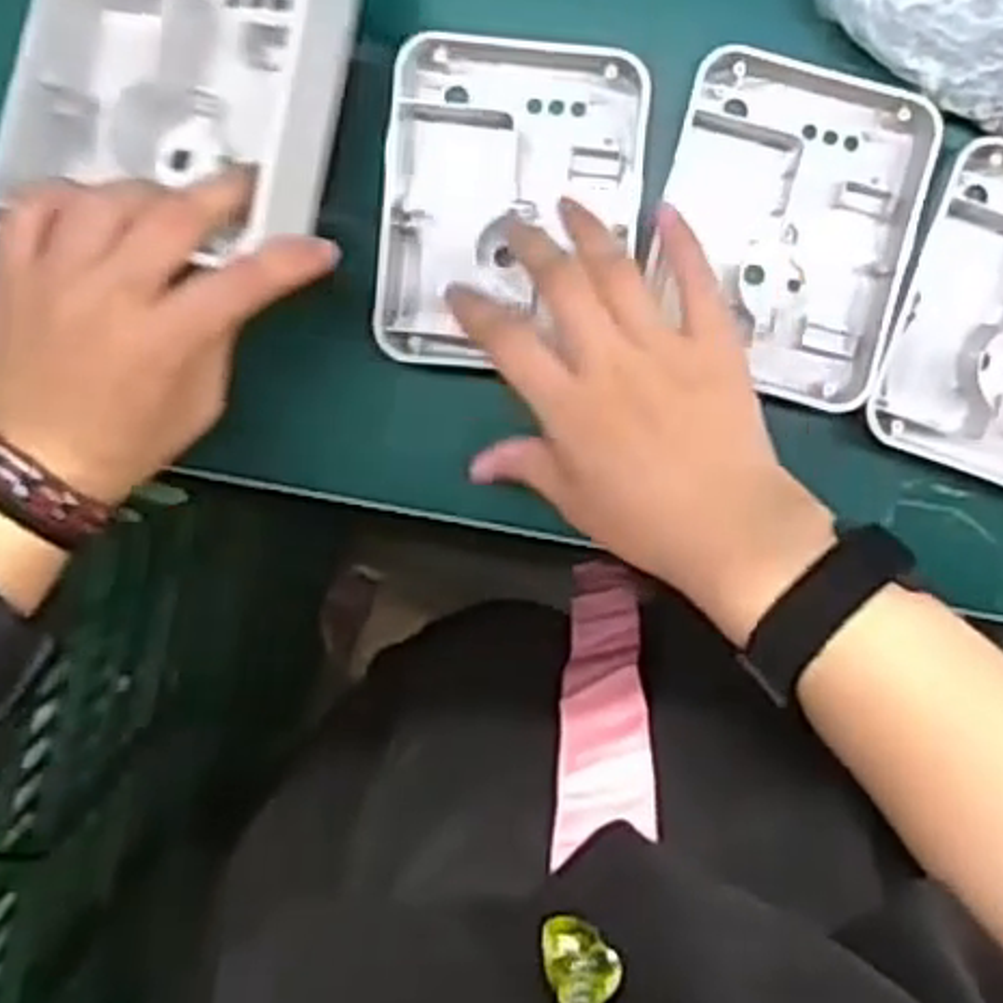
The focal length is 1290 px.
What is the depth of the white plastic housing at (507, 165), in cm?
51.7
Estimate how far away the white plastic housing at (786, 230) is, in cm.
52.1
